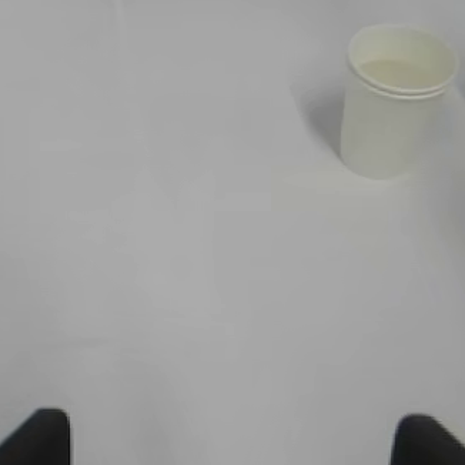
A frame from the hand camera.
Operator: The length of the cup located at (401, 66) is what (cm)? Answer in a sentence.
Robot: At full length, the cup located at (401, 66) measures close to 9.9 centimeters.
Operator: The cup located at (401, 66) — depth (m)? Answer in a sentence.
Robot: The cup located at (401, 66) has a depth from the camera of 0.474 meters.
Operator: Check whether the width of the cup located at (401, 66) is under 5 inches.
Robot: Yes.
